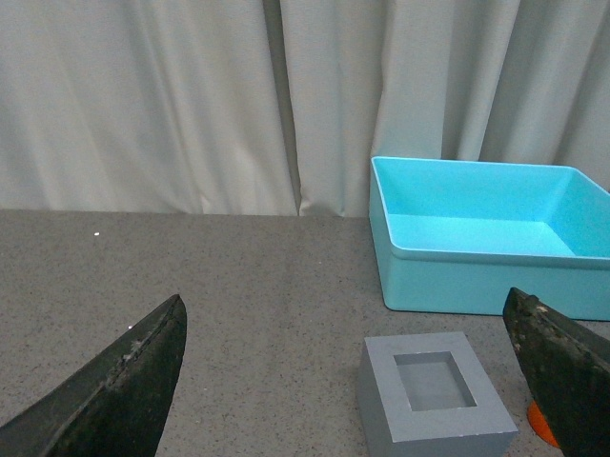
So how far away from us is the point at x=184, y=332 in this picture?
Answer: It's roughly 9.6 centimetres from the lens.
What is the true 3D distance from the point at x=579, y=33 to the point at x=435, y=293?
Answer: Straight line: 40.1 centimetres.
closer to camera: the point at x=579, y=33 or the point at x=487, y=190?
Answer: It's the point at x=579, y=33.
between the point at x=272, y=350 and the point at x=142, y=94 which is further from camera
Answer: The point at x=142, y=94 lies farther out.
